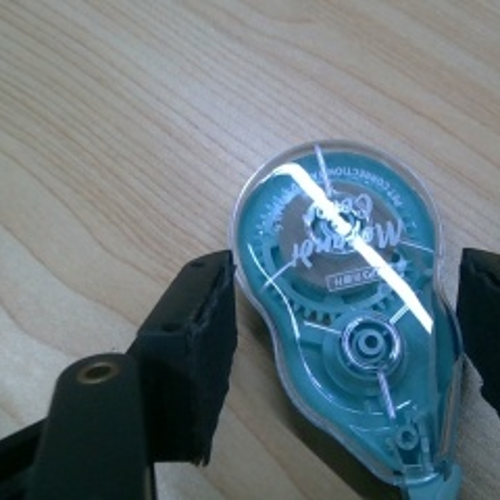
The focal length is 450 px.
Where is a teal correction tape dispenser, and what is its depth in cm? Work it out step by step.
Position in the image: (346, 313)
Endpoints: (274, 341), (450, 308)
Span in the image = √((450 − 274)² + (341 − 308)²) = 179 px
True span ≈ 3.9 cm
Distance = focal length × true span ÷ span in the image = 450 × 3.9 ÷ 179 = 9.8 cm
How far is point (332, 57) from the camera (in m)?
0.147
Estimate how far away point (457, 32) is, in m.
0.152
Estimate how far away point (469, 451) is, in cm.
10.1
